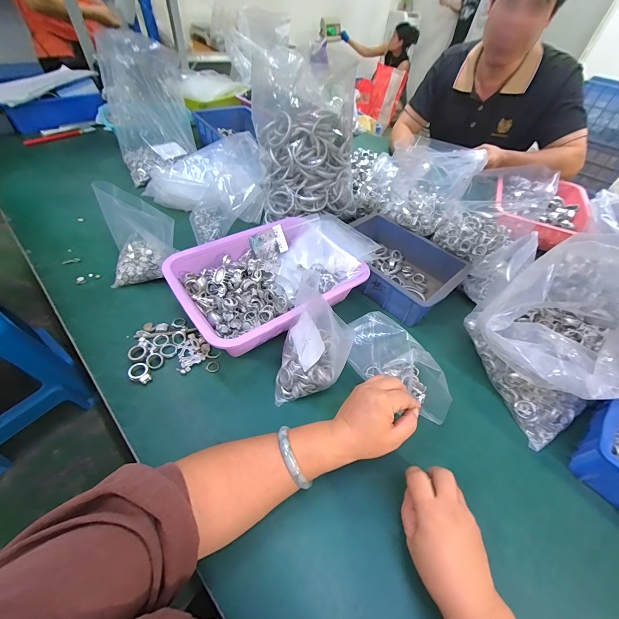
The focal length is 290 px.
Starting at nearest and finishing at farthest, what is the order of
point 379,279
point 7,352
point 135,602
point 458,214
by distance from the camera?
point 135,602 → point 379,279 → point 458,214 → point 7,352

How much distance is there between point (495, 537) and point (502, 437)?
0.13 m

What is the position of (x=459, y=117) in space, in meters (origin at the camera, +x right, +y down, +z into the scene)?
(0.500, -0.641, 0.959)

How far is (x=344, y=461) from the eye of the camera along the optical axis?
0.32 meters

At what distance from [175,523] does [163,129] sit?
0.93 metres

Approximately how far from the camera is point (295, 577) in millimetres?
296

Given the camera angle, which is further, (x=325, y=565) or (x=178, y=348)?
(x=178, y=348)

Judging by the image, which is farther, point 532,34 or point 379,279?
point 532,34

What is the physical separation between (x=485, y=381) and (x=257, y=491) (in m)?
0.39

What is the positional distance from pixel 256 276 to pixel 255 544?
38.5cm

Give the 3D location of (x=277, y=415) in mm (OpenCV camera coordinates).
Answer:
(-44, 148, 402)

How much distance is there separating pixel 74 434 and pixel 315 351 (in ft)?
3.71

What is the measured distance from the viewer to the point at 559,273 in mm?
512

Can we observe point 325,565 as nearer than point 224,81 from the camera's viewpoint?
Yes

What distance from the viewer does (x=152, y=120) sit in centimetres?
78.3

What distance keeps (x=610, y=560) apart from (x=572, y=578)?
5.9cm

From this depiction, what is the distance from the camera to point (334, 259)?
0.54 m

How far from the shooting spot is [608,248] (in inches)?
14.17

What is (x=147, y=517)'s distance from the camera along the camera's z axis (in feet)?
0.79

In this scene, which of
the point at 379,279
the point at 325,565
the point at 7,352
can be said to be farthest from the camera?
the point at 7,352

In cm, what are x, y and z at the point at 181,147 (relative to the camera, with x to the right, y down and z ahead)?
(-36.4, -45.7, 81.4)

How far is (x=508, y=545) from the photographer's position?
12.68 inches

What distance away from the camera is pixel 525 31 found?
0.69 metres
